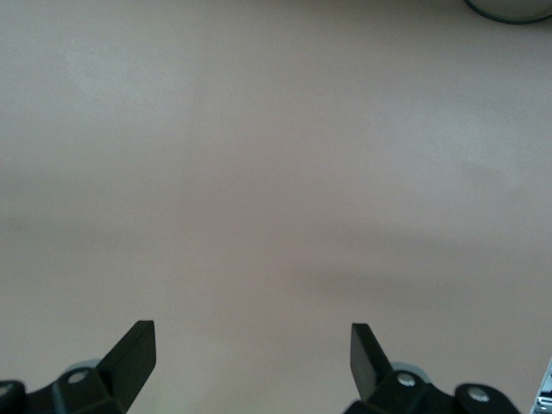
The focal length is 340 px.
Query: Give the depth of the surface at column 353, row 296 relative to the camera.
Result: The surface at column 353, row 296 sits about 61.1 cm away.
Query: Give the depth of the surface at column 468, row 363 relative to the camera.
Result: The surface at column 468, row 363 sits about 64.9 cm away.
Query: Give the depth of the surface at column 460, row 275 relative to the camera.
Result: The surface at column 460, row 275 sits about 61.3 cm away.
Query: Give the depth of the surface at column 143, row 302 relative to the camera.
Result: The surface at column 143, row 302 sits about 59.7 cm away.
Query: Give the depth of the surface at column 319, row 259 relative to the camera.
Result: The surface at column 319, row 259 sits about 59.5 cm away.
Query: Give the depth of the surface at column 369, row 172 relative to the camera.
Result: The surface at column 369, row 172 sits about 56.9 cm away.
